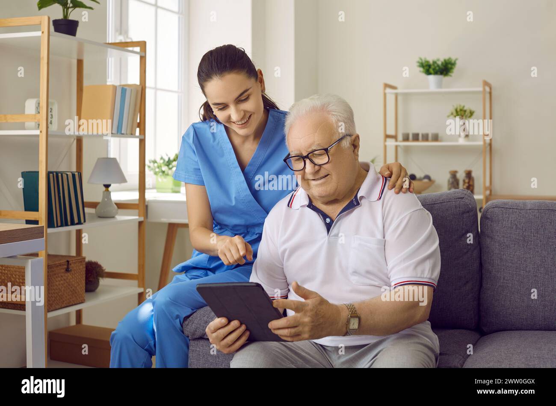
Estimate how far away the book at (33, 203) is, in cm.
229.3
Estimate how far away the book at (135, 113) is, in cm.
272.7
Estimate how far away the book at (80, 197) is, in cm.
246.9
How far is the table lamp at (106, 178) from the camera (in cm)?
270.5
